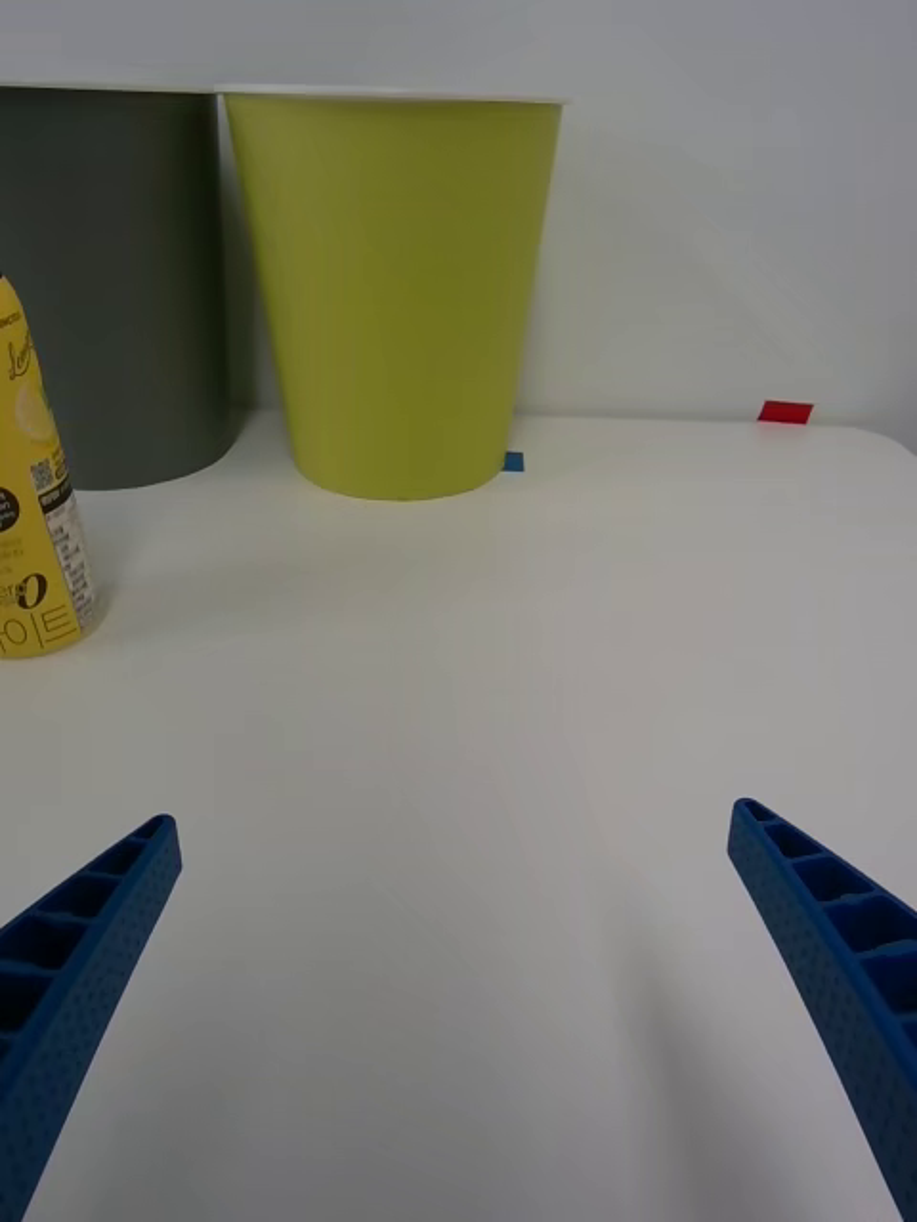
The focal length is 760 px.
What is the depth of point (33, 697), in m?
0.328
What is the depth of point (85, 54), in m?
0.511
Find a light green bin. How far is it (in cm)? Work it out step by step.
Location: (398, 287)
Edges: (372, 496), (392, 100)
Size in the image = sqrt((392 - 372)^2 + (496 - 100)^2) = 397 px
Actual size: about 22.2 cm
Distance = focal length * actual size / size in the image = 760 * 22.2 / 397 = 42.5 cm
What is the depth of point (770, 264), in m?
0.584
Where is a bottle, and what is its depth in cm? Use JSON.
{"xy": [33, 497], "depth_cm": 31.6}
